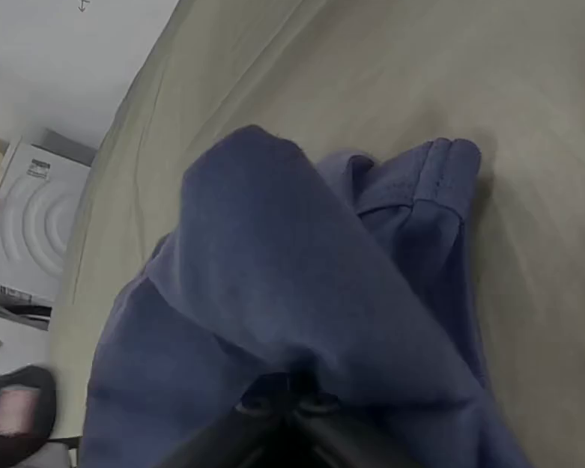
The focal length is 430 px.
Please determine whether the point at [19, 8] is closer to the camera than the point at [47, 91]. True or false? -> true
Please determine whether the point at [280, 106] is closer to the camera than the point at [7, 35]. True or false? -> true
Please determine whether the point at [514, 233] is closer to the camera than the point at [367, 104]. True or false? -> true
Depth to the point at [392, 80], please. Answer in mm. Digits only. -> 130
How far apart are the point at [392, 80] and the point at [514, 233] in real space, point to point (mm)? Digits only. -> 70
